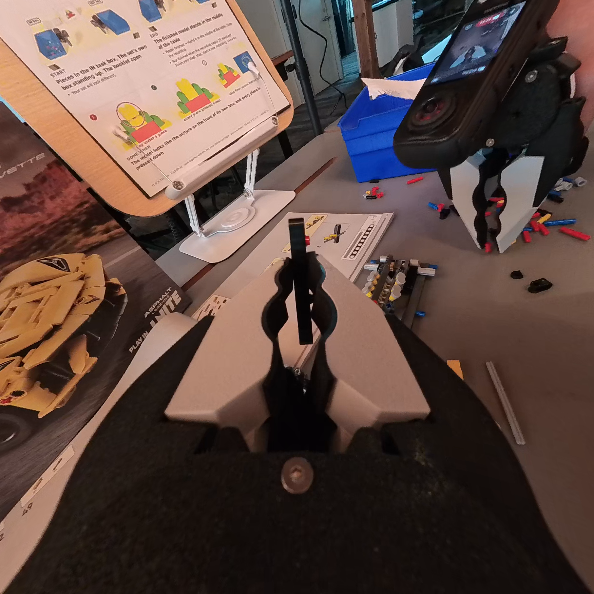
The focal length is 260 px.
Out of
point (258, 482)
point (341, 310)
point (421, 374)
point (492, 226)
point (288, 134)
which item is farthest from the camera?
point (288, 134)

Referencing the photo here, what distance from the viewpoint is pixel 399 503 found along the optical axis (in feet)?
0.152

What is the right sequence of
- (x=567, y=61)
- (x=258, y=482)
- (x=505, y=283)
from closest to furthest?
(x=258, y=482)
(x=567, y=61)
(x=505, y=283)

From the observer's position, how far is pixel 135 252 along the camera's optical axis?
1.057 feet

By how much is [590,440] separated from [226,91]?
1.748 feet

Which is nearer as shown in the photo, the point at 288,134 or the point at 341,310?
the point at 341,310

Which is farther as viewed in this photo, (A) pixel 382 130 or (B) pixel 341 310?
(A) pixel 382 130

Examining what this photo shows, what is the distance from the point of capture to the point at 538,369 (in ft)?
0.609

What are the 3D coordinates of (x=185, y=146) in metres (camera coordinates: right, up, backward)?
(-0.150, 0.207, -0.361)

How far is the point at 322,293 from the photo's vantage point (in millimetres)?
106

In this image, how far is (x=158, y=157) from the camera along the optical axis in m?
0.347

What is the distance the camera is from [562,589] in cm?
4.0

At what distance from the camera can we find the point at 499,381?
7.27 inches

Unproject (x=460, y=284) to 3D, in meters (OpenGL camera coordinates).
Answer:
(0.161, 0.012, -0.254)

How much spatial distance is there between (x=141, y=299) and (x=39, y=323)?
95mm

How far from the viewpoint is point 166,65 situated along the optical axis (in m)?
0.350

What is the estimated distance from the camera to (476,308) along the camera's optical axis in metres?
0.232

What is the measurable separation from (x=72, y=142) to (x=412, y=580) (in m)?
0.441

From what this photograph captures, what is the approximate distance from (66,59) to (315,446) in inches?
18.85

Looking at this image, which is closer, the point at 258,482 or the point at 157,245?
the point at 258,482

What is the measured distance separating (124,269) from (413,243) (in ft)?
1.135

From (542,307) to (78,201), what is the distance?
44.2cm

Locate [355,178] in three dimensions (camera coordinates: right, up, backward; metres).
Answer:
(0.112, 0.222, -0.487)
